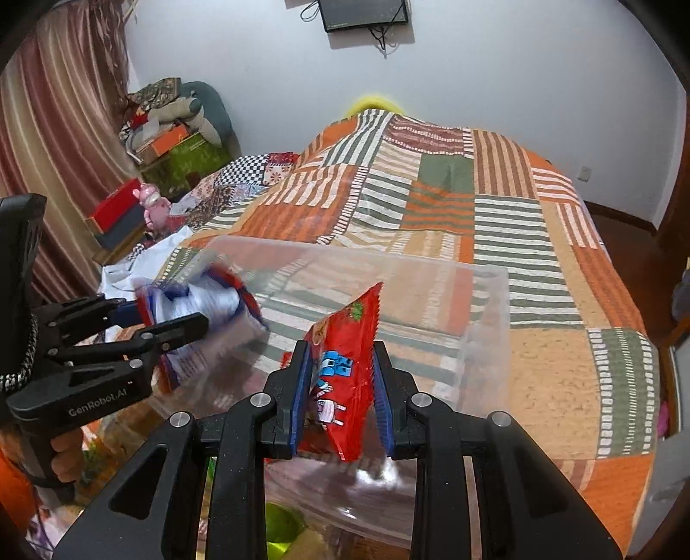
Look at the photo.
depth from camera for the pink toy at pixel x=151, y=207 About 82 centimeters
Is the blue bag at pixel x=207, y=310 at less than 7 centimeters from the camera? No
Let me know the depth of the spot at pixel x=534, y=215. About 33 centimeters
how far away is the spot at pixel x=502, y=329 from the camera in this shot About 12 centimeters
Say which is nearer to the lens: the spot at pixel x=542, y=162 or the red snack packet at pixel x=345, y=366. The red snack packet at pixel x=345, y=366
Which of the spot at pixel x=516, y=359 or the spot at pixel x=173, y=340 is the shorter distance from the camera? The spot at pixel x=173, y=340
